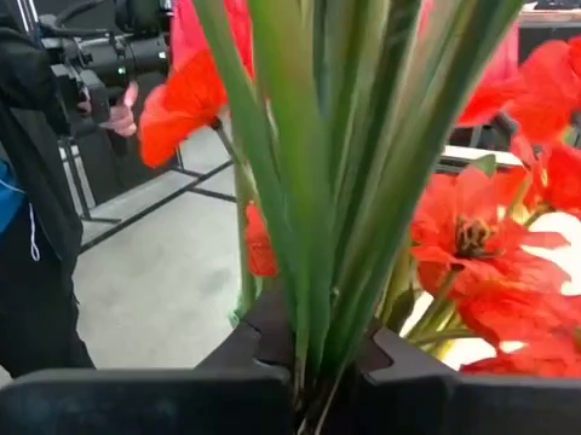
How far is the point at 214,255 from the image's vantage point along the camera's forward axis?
6.710 feet

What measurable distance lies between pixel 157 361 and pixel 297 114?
1566mm

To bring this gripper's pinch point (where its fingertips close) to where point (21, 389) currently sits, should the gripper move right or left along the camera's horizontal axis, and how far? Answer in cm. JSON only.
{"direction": "left", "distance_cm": 2.7}

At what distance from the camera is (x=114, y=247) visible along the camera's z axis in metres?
2.128

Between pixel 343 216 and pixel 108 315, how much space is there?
183.3 centimetres

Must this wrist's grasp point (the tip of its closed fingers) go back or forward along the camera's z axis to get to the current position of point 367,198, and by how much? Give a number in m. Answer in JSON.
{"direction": "back", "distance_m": 0.038}

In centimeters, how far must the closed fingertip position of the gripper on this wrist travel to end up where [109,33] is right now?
50.5

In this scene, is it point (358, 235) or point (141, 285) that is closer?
point (358, 235)

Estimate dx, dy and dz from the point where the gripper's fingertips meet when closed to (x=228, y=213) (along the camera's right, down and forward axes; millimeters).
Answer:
(-402, -46, 2355)

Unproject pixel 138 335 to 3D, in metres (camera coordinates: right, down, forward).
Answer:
(-0.624, 0.484, 1.558)

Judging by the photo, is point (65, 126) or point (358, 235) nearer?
point (358, 235)

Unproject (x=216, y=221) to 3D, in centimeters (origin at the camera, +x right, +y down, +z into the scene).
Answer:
(-45.9, 2.6, 237.1)

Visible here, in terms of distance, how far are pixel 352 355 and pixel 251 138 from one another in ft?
0.137

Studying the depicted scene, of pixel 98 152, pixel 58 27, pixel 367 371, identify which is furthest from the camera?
pixel 98 152

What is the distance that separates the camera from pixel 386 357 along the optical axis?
0.207 ft

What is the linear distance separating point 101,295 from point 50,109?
151.4 centimetres

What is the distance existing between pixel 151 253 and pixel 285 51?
2.158 metres

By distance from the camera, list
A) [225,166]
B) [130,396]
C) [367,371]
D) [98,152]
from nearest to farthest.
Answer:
[130,396] → [367,371] → [98,152] → [225,166]

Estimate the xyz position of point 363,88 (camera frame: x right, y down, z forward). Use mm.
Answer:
(12, -22, 68)

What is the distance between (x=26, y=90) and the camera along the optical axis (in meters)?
0.467

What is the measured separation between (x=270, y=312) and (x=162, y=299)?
5.921ft

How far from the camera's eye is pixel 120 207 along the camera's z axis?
254.8 cm

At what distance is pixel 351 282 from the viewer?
73mm

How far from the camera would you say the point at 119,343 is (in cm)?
151.4

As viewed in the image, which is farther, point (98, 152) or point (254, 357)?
point (98, 152)

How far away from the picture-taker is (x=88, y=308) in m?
1.700

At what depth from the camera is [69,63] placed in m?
0.452
